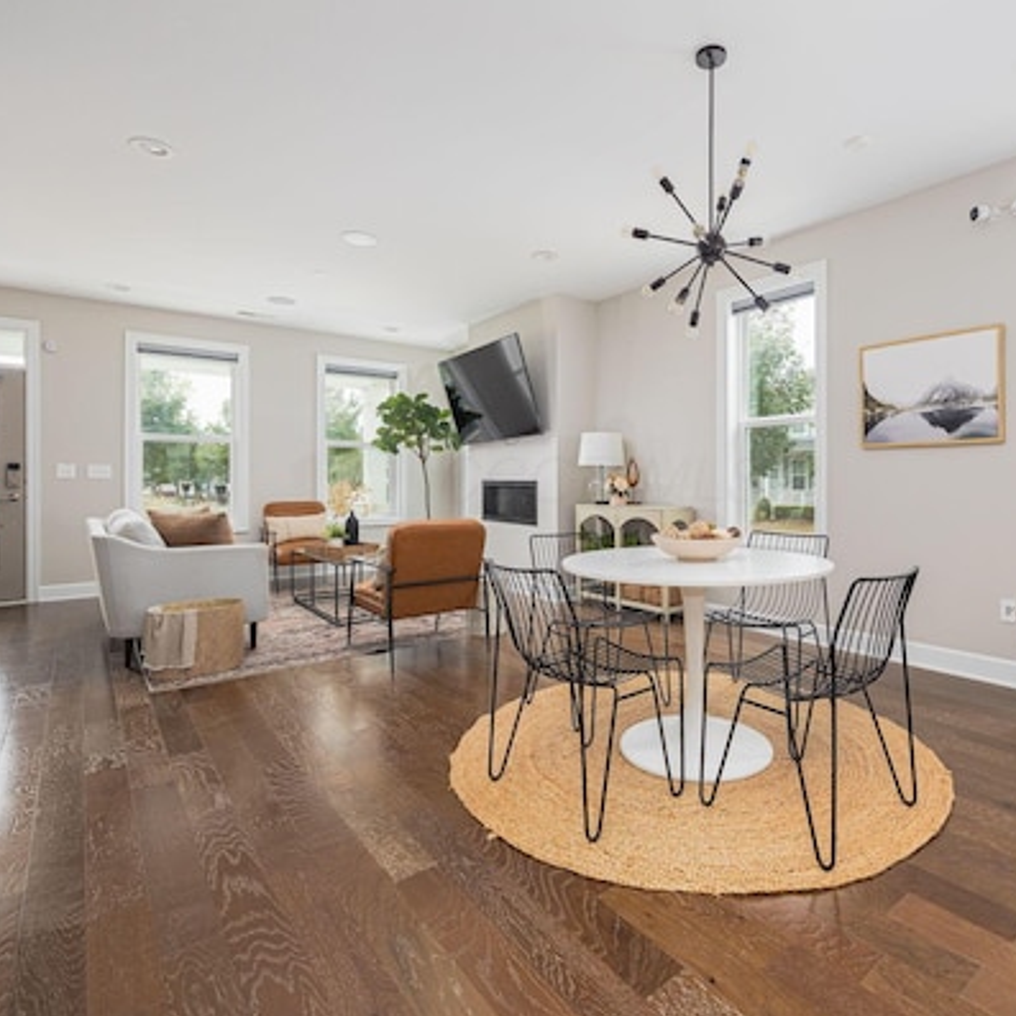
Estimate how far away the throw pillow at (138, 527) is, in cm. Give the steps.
Opposite edges: (103, 522), (164, 542)
Actual size ≈ 39.2 cm
Size in the image = sqrt((164 - 103)^2 + (542 - 522)^2) = 64 px
Focal length ≈ 640 px
Distance from the camera = focal length * actual size / size in the image = 640 * 39.2 / 64 = 392.0 cm
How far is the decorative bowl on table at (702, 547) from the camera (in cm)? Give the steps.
Opposite edges: (654, 543), (741, 543)
Actual size ≈ 32.1 cm
Size in the image = 741 - 654 = 87 px
Distance from the camera = focal length * actual size / size in the image = 640 * 32.1 / 87 = 236.1 cm
